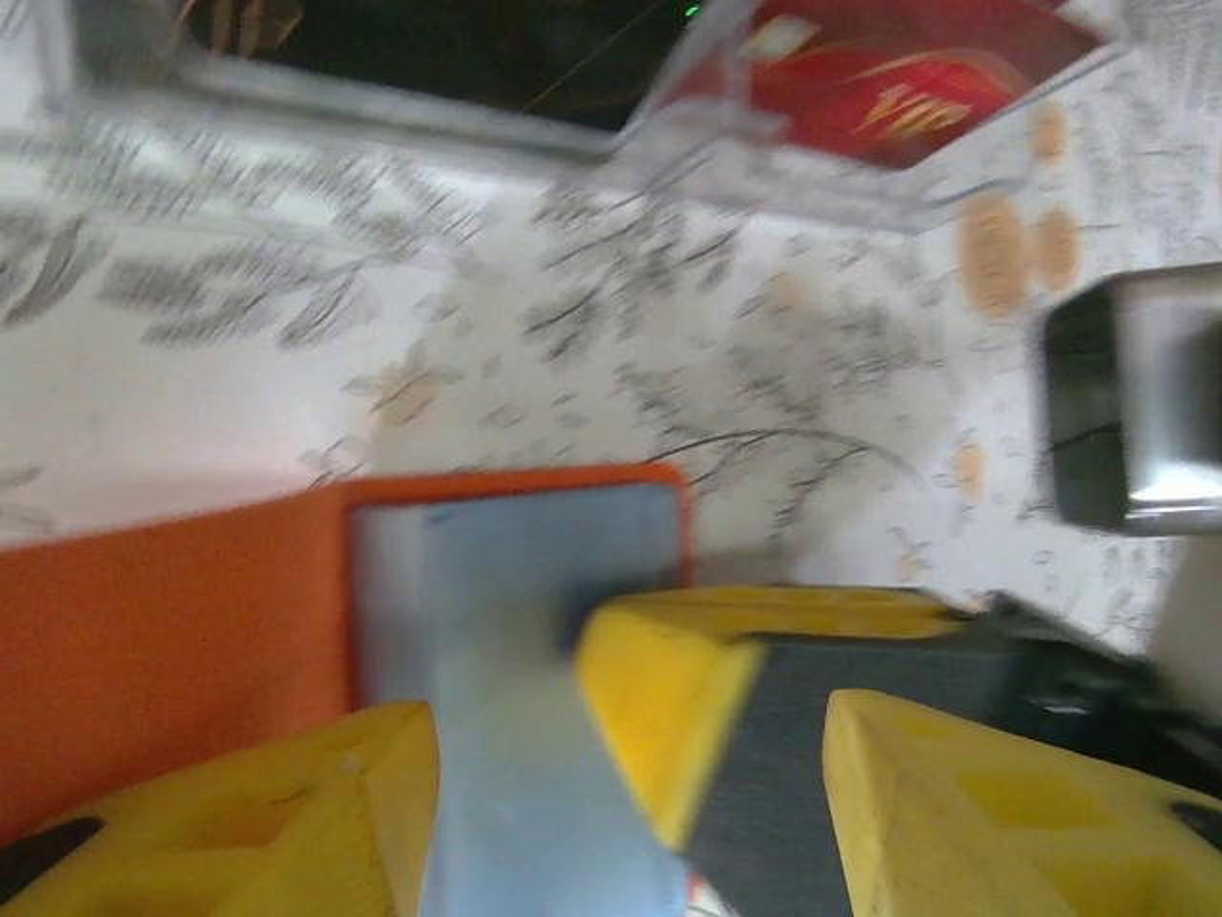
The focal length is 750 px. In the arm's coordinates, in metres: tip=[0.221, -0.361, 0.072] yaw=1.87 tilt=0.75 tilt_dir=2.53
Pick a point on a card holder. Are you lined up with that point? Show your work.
Card holder: at (172, 612)
Going straight down, the gripper lands at: (473, 651)
Offset right in the image ≈ -0.045 m
Offset up in the image ≈ 0.013 m
Image right, in the arm's axes = (cos(yaw), sin(yaw)) = (cos(1.87), sin(1.87)) = (-0.295, 0.956)
Image up, in the arm's axes = (-sin(yaw), cos(yaw)) = (-0.956, -0.295)
Move = offset right * image right + offset up * image up = -0.045 * (-0.295, 0.956) + 0.013 * (-0.956, -0.295) = (0.001, -0.047) m
Target = tip + move = (0.221, -0.361) + (0.001, -0.047) = (0.222, -0.408) m
Length of the move = sqrt(0.001^2 + (-0.047)^2) = 0.047 m
Lined up (within 0.02 m)? 0.047 >= 0.02, so no
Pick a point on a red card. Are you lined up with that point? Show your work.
Red card: at (896, 77)
Going straight down, the gripper lands at: (473, 651)
Offset right in the image ≈ 0.084 m
Offset up in the image ≈ 0.112 m
Image right, in the arm's axes = (cos(yaw), sin(yaw)) = (cos(1.87), sin(1.87)) = (-0.295, 0.956)
Image up, in the arm's axes = (-sin(yaw), cos(yaw)) = (-0.956, -0.295)
Move = offset right * image right + offset up * image up = 0.084 * (-0.295, 0.956) + 0.112 * (-0.956, -0.295) = (-0.132, 0.047) m
Target = tip + move = (0.221, -0.361) + (-0.132, 0.047) = (0.089, -0.314) m
Length of the move = sqrt((-0.132)^2 + 0.047^2) = 0.140 m
Lined up (within 0.02 m)? 0.140 >= 0.02, so no
